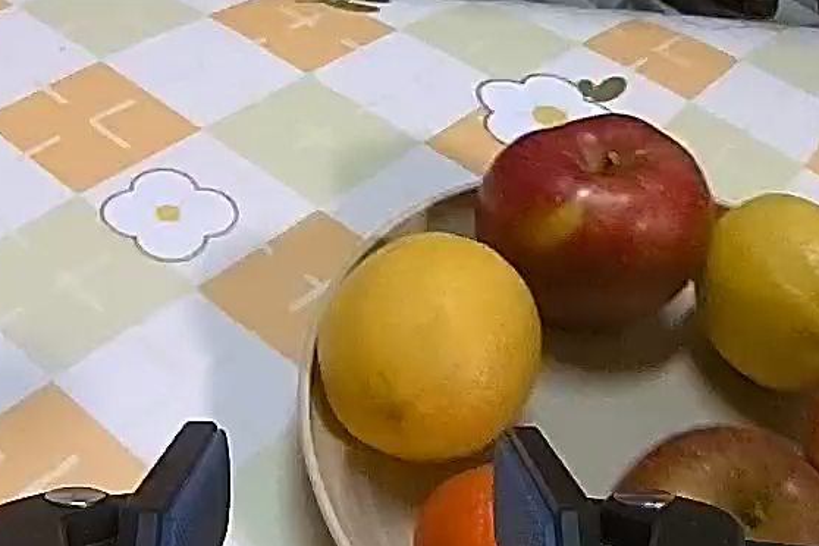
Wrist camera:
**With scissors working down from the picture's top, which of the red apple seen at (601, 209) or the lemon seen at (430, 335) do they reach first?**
the red apple

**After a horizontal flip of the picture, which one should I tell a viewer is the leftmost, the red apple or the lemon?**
the red apple

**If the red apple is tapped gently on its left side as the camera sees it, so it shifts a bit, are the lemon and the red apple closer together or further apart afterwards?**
further apart

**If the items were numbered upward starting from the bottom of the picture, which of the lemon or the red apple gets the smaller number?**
the lemon

